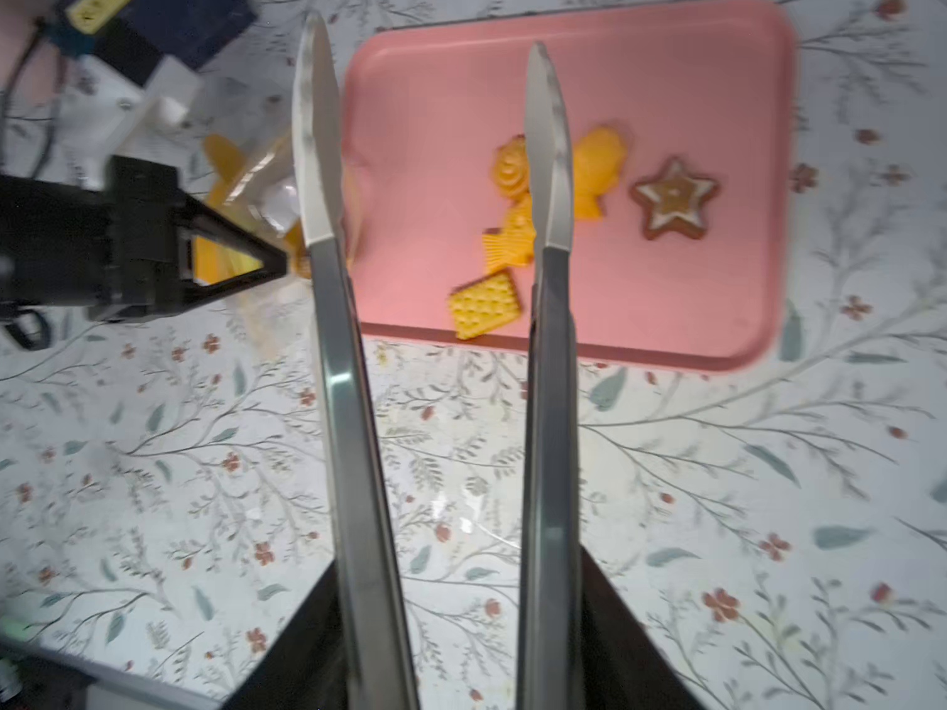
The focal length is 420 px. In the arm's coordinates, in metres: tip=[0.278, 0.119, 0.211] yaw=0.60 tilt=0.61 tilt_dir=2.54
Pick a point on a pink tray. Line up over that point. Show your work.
Pink tray: at (682, 72)
Going straight down, the gripper lands at: (471, 567)
Offset right in the image ≈ 0.094 m
Offset up in the image ≈ 0.224 m
Image right, in the arm's axes = (cos(yaw), sin(yaw)) = (cos(0.60), sin(0.60)) = (0.825, 0.565)
Image up, in the arm's axes = (-sin(yaw), cos(yaw)) = (-0.565, 0.825)
Move = offset right × image right + offset up × image up = 0.094 × (0.825, 0.565) + 0.224 × (-0.565, 0.825) = (-0.049, 0.238) m
Goal = tip + move = (0.278, 0.119) + (-0.049, 0.238) = (0.229, 0.357) m
Length of the move = √((-0.049)² + 0.238²) = 0.243 m
Lined up already (within 0.02 m)? 0.243 ≥ 0.02, so no
